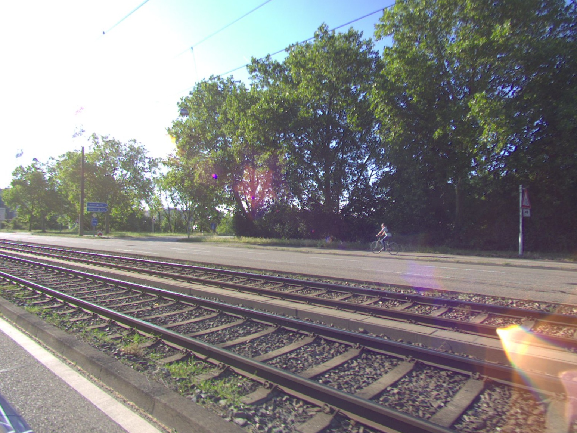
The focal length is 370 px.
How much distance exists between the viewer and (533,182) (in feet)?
67.7

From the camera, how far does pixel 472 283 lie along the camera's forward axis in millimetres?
9969

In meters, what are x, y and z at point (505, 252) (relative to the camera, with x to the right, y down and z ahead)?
(12.58, 2.04, 21.54)

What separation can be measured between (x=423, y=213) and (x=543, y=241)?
7030 mm

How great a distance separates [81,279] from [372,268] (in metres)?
9.73

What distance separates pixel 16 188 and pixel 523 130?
3178 inches

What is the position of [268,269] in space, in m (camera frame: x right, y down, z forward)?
(-0.70, 1.78, 12.94)

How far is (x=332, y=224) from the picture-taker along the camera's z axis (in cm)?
3197

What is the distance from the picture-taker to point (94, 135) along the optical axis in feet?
173

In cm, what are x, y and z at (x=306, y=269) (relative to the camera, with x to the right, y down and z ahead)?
(66, 184, 1330)

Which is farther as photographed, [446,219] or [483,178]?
[446,219]

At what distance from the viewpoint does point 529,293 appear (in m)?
8.40

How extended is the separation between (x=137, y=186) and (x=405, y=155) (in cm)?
3898

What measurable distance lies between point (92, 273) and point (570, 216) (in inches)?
862

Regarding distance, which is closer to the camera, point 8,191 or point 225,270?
point 225,270

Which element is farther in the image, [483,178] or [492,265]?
[483,178]

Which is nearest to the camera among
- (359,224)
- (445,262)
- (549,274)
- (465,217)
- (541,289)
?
(541,289)

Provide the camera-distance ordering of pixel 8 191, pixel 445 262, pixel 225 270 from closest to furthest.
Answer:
1. pixel 225 270
2. pixel 445 262
3. pixel 8 191

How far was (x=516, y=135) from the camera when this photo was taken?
18203 millimetres

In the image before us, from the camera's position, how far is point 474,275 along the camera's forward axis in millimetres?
12271

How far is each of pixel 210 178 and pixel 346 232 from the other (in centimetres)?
1278

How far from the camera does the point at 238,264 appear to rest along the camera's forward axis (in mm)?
14786

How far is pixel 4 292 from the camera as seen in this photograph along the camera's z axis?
27.5ft
